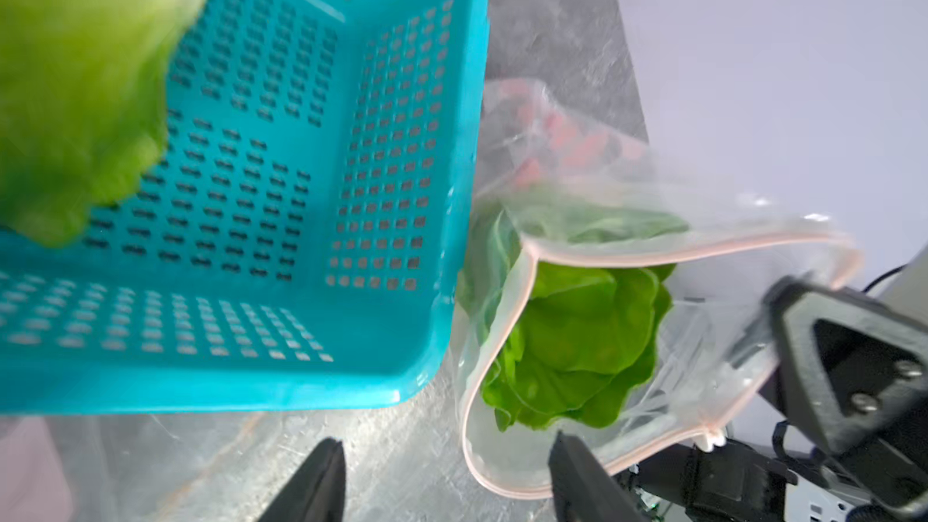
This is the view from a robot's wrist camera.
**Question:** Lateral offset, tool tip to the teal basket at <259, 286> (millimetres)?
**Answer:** 110 mm left

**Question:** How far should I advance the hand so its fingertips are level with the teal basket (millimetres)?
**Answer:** approximately 137 mm

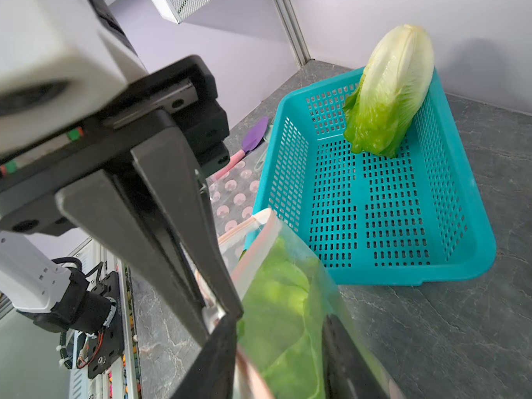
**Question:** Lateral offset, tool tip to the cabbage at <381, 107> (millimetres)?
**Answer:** 152 mm right

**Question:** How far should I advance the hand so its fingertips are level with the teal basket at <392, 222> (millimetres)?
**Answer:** approximately 264 mm

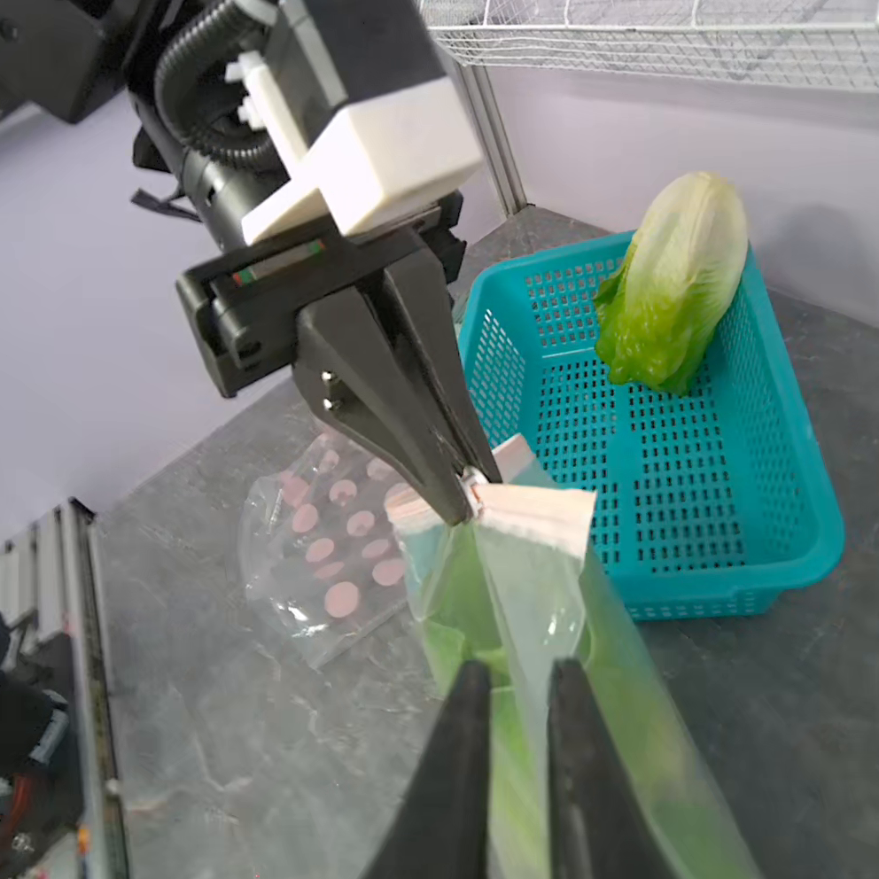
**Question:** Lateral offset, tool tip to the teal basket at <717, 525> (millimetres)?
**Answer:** 154 mm right

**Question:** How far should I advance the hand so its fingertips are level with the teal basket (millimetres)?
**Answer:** approximately 295 mm

